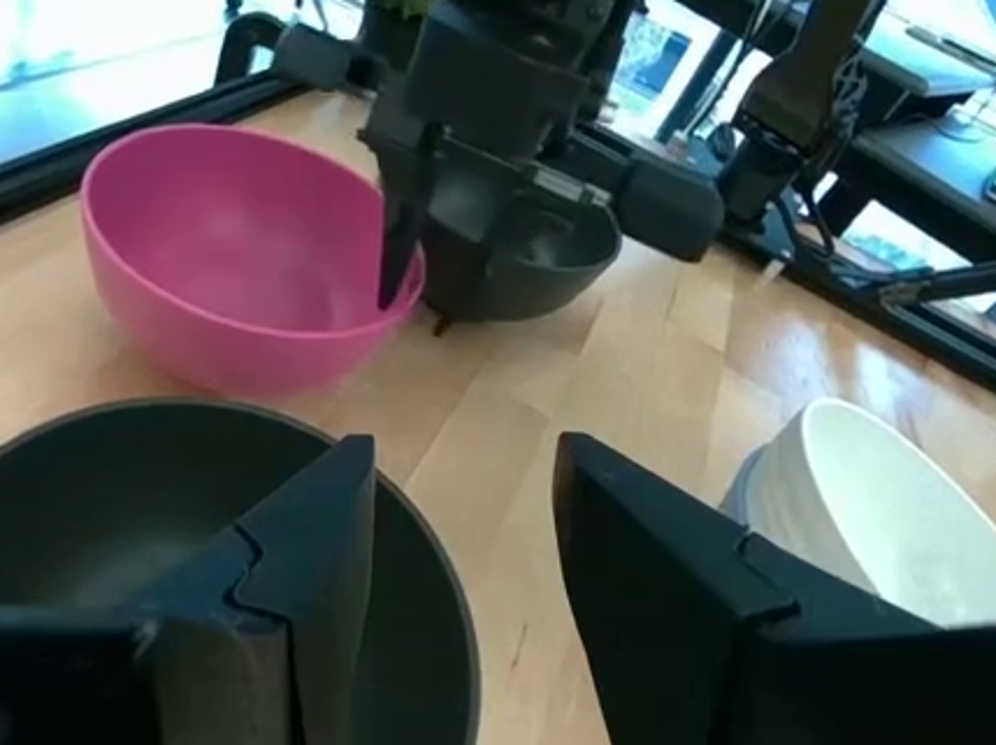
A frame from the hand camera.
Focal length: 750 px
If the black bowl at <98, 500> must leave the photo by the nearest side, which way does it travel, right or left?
Left
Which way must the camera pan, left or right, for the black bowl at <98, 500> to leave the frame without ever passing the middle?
Right
